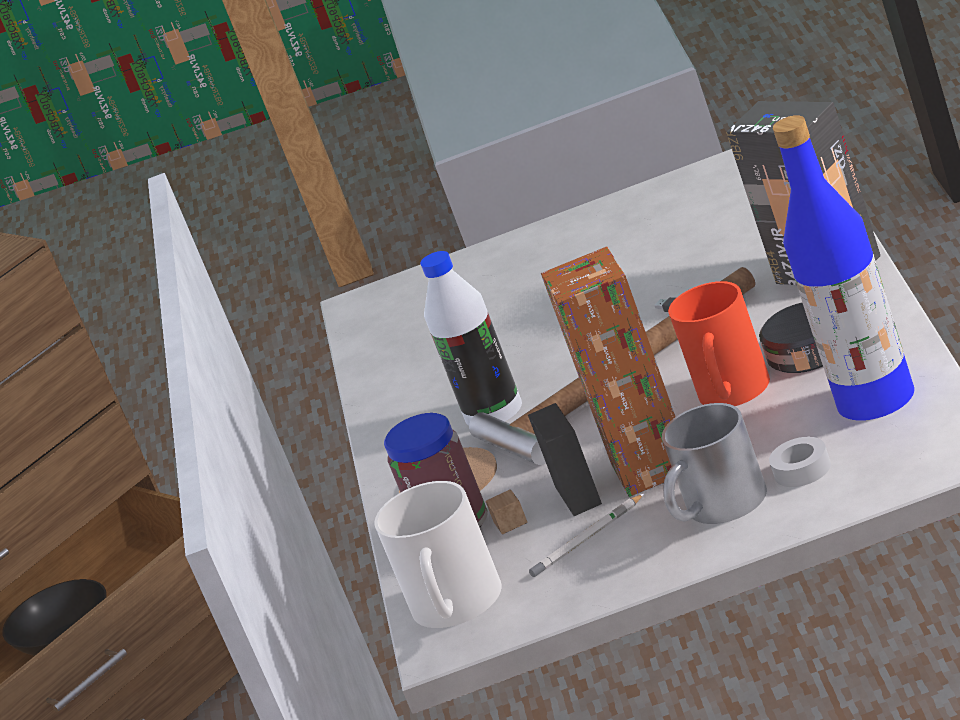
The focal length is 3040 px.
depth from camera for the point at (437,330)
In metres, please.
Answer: 3.04
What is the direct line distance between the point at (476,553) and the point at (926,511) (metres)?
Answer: 0.41
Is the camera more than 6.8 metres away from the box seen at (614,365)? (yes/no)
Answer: No
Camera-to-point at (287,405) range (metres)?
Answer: 5.28
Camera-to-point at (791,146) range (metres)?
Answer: 2.75
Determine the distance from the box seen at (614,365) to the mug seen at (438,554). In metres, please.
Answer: 0.25
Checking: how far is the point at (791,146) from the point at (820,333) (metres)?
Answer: 0.19
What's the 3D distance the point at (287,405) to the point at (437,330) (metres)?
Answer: 2.26
